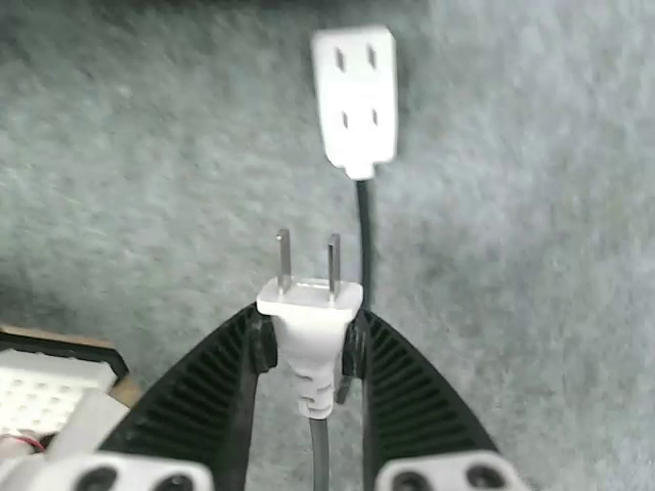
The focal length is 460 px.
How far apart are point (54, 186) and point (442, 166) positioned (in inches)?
6.74

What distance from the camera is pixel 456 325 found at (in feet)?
0.794

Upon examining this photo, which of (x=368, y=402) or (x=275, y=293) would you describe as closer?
(x=368, y=402)

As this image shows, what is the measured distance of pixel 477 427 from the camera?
8.5cm

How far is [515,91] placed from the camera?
19.8 centimetres

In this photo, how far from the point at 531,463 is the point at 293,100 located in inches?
9.99

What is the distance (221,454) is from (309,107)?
149mm

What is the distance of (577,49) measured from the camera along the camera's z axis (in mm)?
194

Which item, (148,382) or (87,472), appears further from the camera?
(148,382)

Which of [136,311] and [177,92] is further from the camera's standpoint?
[136,311]

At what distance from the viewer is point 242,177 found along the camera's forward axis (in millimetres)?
205

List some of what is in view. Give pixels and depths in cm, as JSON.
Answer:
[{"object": "white outlet socket", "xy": [353, 93], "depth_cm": 17.6}, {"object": "white two-prong plug", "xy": [307, 308], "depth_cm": 12.0}]

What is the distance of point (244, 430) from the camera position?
0.095 meters

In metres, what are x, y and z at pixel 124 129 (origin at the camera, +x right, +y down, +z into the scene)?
(-0.089, -0.049, 0.194)

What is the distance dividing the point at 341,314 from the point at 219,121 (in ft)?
0.379

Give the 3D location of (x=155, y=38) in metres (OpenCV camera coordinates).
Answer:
(-0.071, -0.081, 0.182)

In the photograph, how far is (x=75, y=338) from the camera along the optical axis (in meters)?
0.230

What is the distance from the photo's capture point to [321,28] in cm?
18.4
